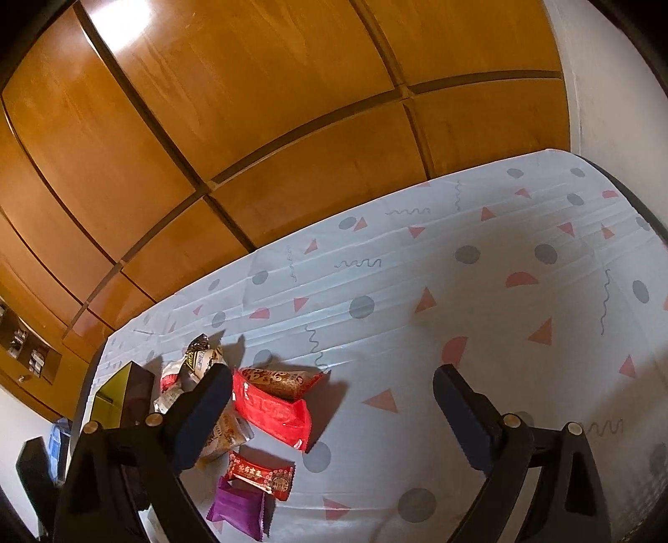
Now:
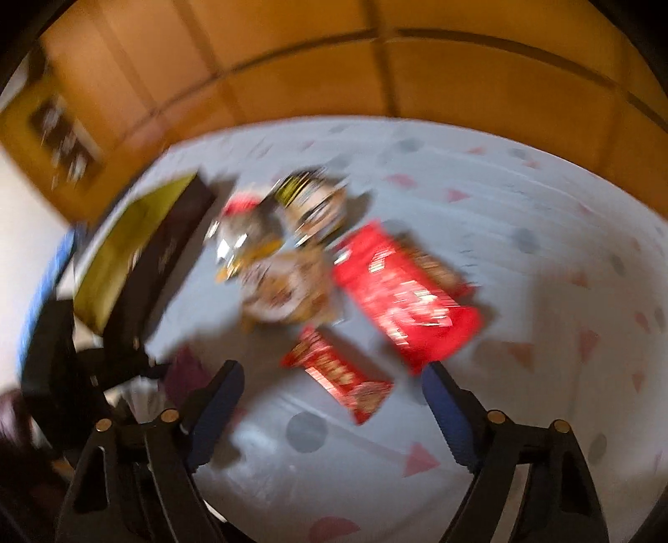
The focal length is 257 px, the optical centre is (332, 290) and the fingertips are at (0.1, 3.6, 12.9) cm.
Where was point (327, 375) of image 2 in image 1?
[247, 476]
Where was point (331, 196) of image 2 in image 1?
[214, 355]
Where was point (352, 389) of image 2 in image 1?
[263, 479]
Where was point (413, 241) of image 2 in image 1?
[276, 362]
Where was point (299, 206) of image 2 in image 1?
[199, 370]
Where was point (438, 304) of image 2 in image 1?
[283, 407]
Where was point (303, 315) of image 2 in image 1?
[224, 445]
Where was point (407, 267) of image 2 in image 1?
[260, 390]
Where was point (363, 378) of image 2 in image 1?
[268, 470]
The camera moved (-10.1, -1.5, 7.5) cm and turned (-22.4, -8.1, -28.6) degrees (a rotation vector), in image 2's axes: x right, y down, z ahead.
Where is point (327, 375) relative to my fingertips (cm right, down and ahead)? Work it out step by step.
Match in image 1: (247, 476)
Lens distortion: too large to triangulate
Depth ~ 17.0 cm
Right of the camera ~ -0.3 cm
Down from the camera ~ 5.8 cm
From the fingertips = (right, down, depth) - fingertips = (-0.3, 5.8, 17.0) - (0.1, 3.6, 12.9) = (-0.4, 2.2, 4.1) cm
Would the fingertips close on that exact spot? no
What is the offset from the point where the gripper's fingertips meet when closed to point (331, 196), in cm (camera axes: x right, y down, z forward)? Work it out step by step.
Match in image 1: (214, 355)
Lens distortion: too large to triangulate
Depth ~ 23.3 cm
Right of the camera ~ -0.1 cm
Down from the camera ~ -9.0 cm
From the fingertips = (right, down, depth) - fingertips = (-0.1, -9.0, 23.3) - (0.1, 3.6, 12.9) = (-0.2, -12.6, 10.4) cm
Would the fingertips close on that exact spot? no
